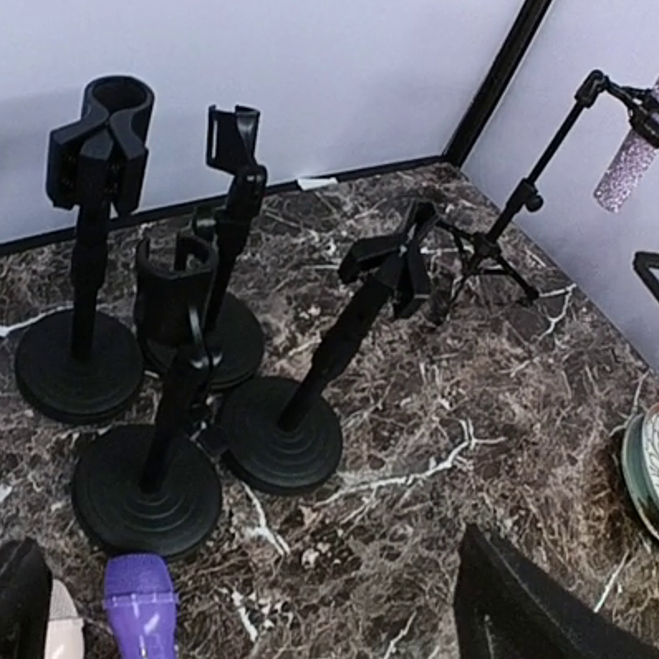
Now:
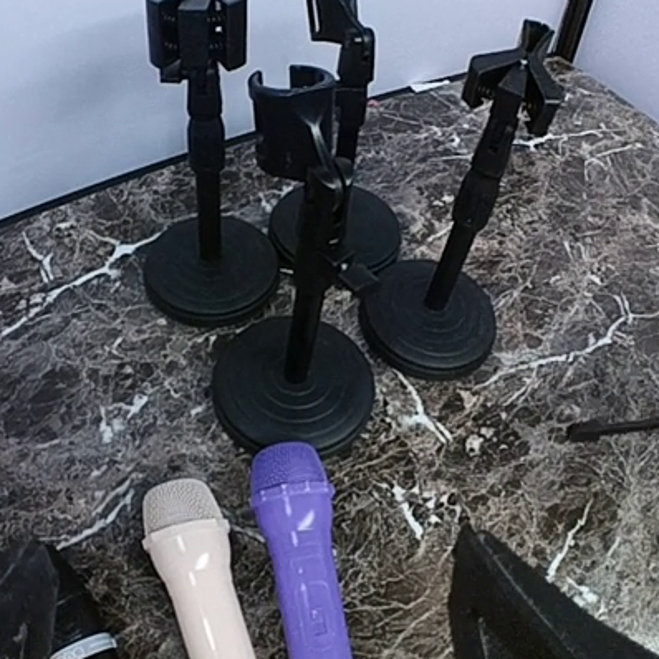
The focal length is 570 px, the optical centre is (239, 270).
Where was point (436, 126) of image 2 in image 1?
[315, 231]
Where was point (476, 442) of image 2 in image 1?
[311, 556]
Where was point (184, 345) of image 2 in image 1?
[48, 439]
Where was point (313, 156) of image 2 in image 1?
[187, 335]
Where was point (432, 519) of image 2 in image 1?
[267, 623]
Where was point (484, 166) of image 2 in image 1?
[349, 329]
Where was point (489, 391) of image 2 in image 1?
[328, 509]
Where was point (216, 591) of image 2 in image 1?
out of view
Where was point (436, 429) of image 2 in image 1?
[276, 542]
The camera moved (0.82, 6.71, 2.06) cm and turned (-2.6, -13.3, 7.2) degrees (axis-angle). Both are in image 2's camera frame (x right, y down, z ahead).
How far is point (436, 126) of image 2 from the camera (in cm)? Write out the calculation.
Match in image 1: (315, 231)
Lens distortion: too large to triangulate
Estimated depth ≈ 60.9 cm
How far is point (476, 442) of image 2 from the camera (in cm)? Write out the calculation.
Match in image 1: (311, 556)
Lens distortion: too large to triangulate
Estimated depth ≈ 35.6 cm
